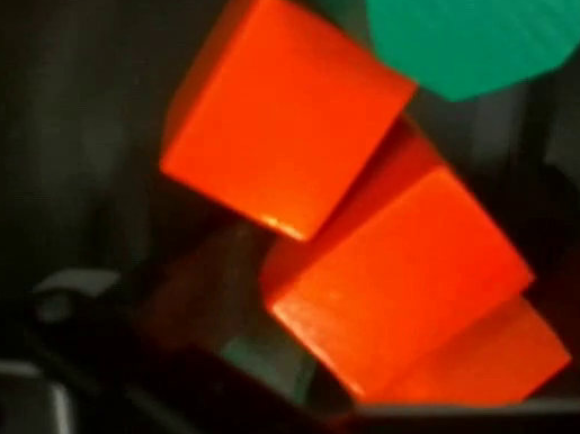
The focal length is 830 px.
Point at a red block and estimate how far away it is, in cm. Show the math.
Location: (377, 288)
Endpoints: (312, 352), (471, 196)
Span in the image = √((471 - 312)² + (352 - 196)²) = 223 px
Physical span ≈ 3.8 cm
Depth = focal length · physical span / span in the image = 830 · 3.8 / 223 = 14.1 cm
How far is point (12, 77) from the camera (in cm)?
13.8
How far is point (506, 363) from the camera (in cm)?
15.0
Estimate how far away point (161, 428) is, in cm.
9.0
